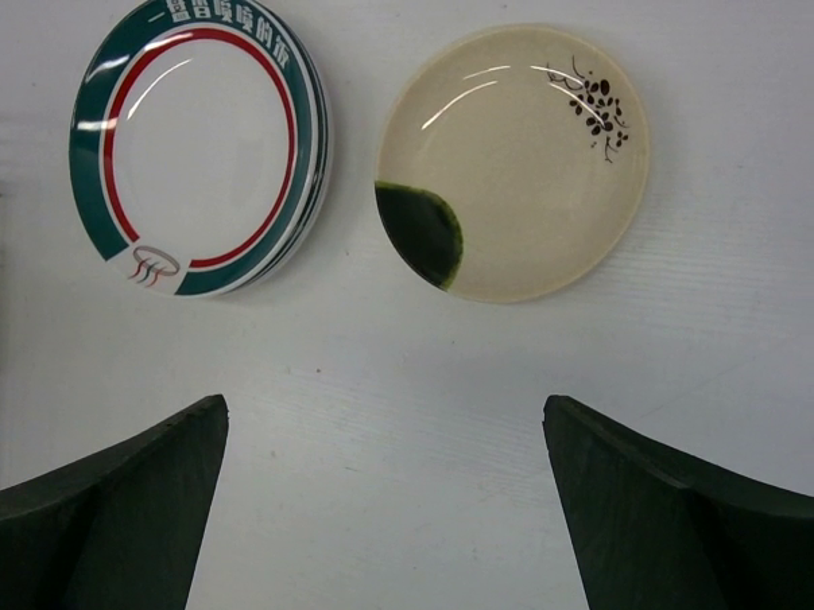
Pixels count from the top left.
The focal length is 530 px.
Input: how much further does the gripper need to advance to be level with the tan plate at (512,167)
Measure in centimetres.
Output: 19.1
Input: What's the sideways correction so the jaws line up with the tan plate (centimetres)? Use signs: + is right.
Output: +7.5
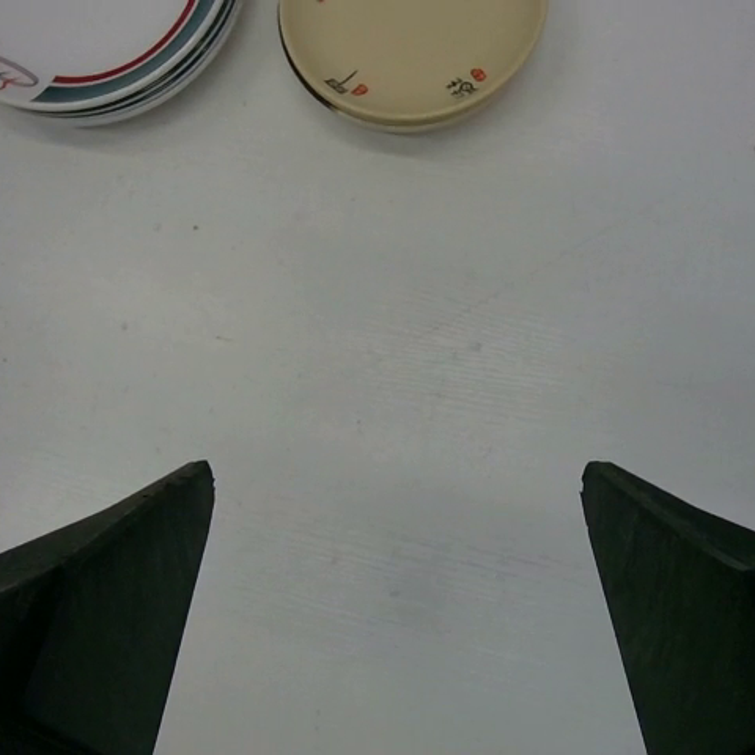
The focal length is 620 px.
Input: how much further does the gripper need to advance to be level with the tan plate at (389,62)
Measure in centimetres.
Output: 31.0
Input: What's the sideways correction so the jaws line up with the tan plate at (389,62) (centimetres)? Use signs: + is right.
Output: -0.3
